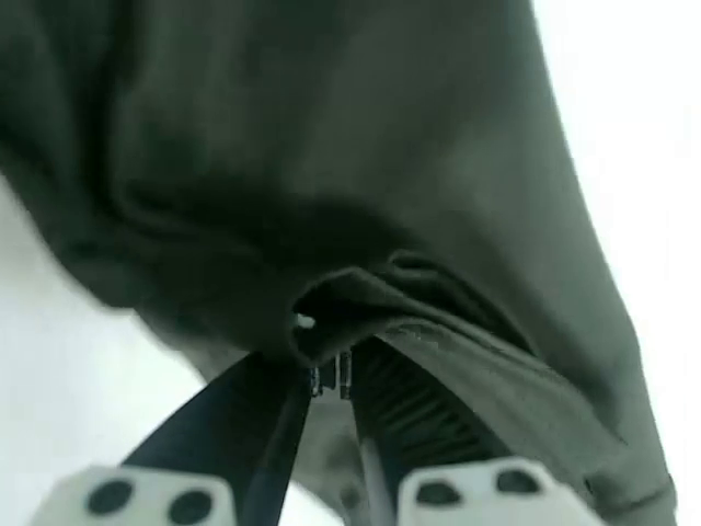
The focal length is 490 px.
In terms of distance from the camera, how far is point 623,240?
14.5 centimetres

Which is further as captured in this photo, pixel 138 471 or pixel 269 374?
pixel 269 374

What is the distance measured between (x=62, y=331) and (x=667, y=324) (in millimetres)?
186

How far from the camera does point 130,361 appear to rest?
0.509ft

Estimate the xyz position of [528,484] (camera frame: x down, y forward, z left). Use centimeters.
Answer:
(3.4, 7.5, -2.6)

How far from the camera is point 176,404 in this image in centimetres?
16.1

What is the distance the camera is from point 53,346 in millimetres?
152

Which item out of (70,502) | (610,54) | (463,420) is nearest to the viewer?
(70,502)

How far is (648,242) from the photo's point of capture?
0.476ft

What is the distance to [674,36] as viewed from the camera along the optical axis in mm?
127

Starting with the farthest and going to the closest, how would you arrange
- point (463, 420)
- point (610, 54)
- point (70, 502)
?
point (610, 54) → point (463, 420) → point (70, 502)

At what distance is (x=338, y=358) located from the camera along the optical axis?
125 mm

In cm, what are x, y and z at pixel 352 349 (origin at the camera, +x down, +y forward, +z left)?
(2.1, 12.3, 0.2)

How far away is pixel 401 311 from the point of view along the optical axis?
0.132 meters

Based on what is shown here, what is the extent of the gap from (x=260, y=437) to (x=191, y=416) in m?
0.014

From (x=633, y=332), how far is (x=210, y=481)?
0.440ft

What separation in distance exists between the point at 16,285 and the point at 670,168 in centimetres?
19.0

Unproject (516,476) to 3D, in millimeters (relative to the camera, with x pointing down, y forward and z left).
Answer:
(33, 77, -24)

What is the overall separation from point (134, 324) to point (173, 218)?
4.0cm

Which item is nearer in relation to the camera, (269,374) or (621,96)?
(269,374)

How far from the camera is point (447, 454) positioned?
8.5 cm

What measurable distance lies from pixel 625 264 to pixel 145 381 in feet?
0.500

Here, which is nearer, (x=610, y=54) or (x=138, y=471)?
(x=138, y=471)
